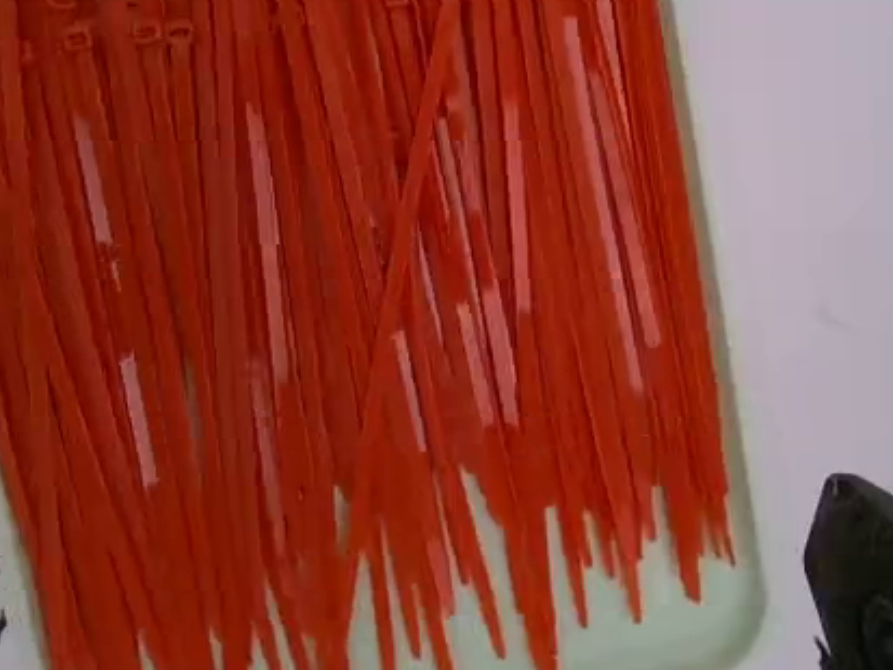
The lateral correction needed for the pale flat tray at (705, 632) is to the right.
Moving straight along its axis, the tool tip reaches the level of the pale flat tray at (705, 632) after 15.0 cm.
